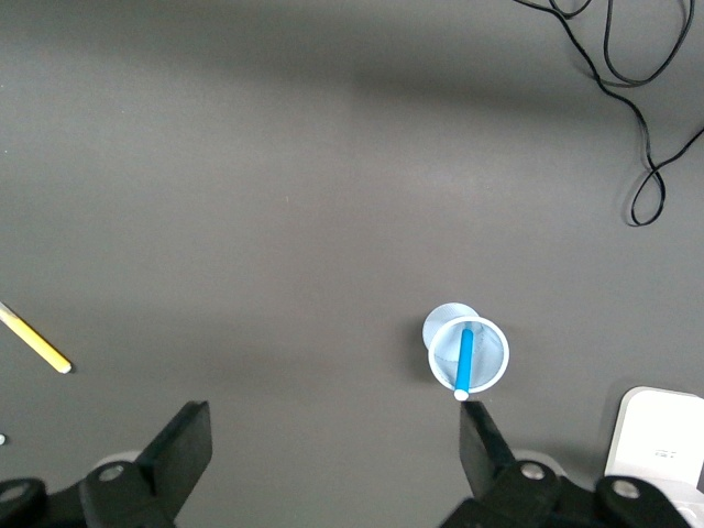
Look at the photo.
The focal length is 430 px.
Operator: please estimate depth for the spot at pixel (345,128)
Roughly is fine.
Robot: 0.55 m
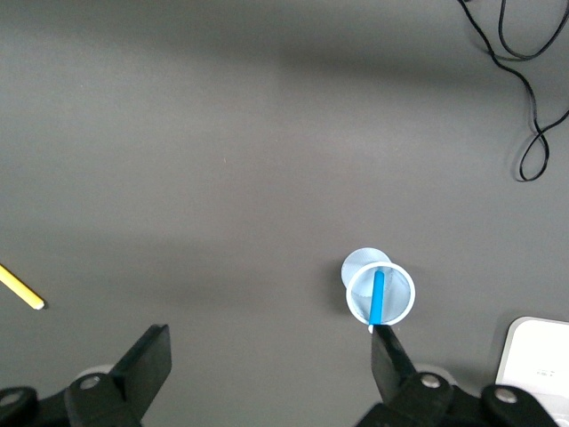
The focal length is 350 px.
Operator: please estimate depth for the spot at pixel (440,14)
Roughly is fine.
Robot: 0.49 m
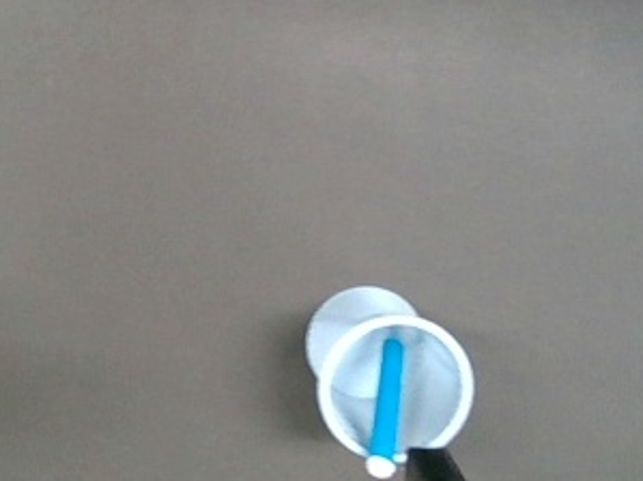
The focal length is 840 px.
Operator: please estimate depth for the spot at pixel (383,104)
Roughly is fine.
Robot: 0.58 m
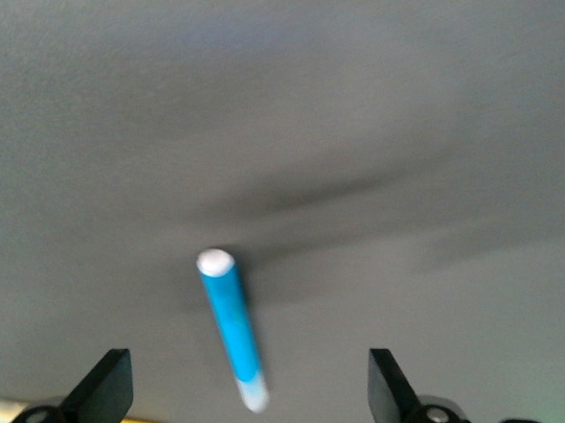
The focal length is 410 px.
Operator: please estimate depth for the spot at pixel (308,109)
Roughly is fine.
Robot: 0.15 m
